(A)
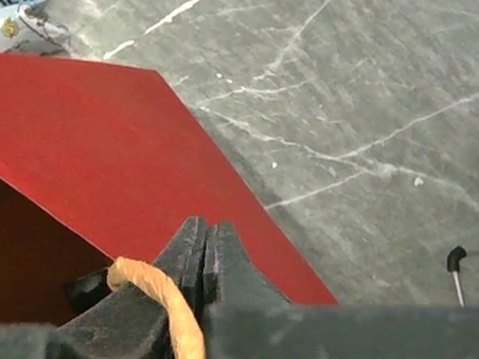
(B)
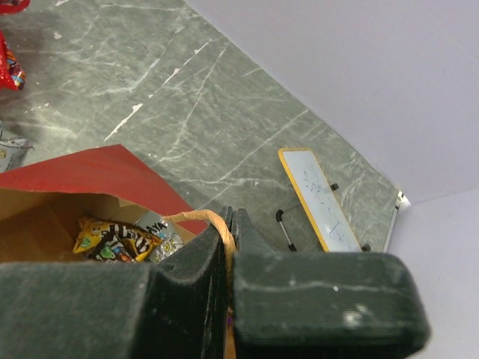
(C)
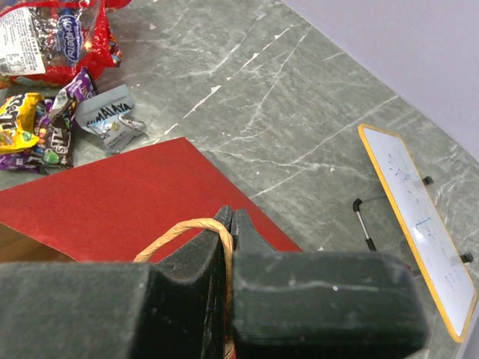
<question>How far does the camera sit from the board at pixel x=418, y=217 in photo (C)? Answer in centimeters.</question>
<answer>Around 42.7 centimeters</answer>
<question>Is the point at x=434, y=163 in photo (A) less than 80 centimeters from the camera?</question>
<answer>Yes</answer>
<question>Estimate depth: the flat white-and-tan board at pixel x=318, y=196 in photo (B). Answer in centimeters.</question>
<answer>Around 52.0 centimeters</answer>
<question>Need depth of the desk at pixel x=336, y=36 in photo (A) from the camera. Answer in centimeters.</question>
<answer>Around 54.4 centimeters</answer>
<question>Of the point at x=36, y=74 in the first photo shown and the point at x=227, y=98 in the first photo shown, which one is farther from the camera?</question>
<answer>The point at x=227, y=98 in the first photo shown</answer>
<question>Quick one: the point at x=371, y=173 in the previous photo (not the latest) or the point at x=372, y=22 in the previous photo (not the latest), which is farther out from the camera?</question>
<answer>The point at x=371, y=173 in the previous photo (not the latest)</answer>
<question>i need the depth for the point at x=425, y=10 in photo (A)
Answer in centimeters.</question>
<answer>Around 58.1 centimeters</answer>
